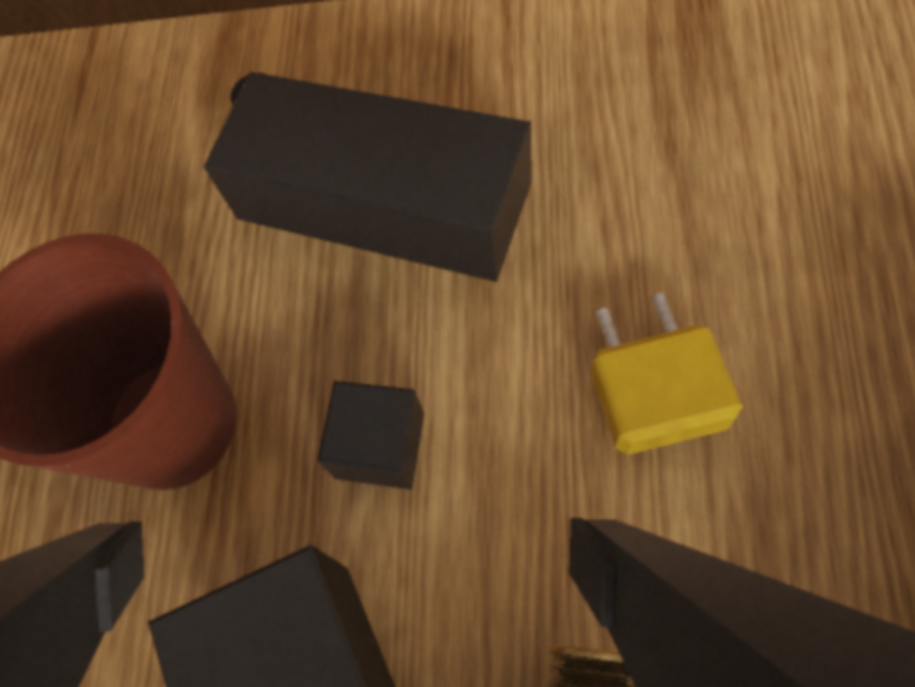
What up/down adjustment of the end effector, in its own frame, centers it on the block at (375, 172) in inches? Roughly is fine. Just the number. Count up as positive.

3

What's the spacing between the jaw tips and the cube at (371, 435) in inches? Roughly is fine. Just the number.

4

To get the tool pointing straight at the cup at (90, 368), which way do I go and by how much in inches? Roughly is fine. Just the number. Positive means right and up.

[-4, 0]

In this image, how far are the gripper's fingertips from the charger at (661, 384) in inches? Roughly is fine. Just the number.

5

Give the along-axis distance from the fingertip plane to the cup at (90, 368). Give it in inches. Roughly is fine. Just the number.

5

Calculate the gripper-frame translation, excluding approach, that aligns the gripper with the cube at (274, 673). Give it in inches. Roughly is fine. Just the number. Count right and up as positive.

[-1, -2]

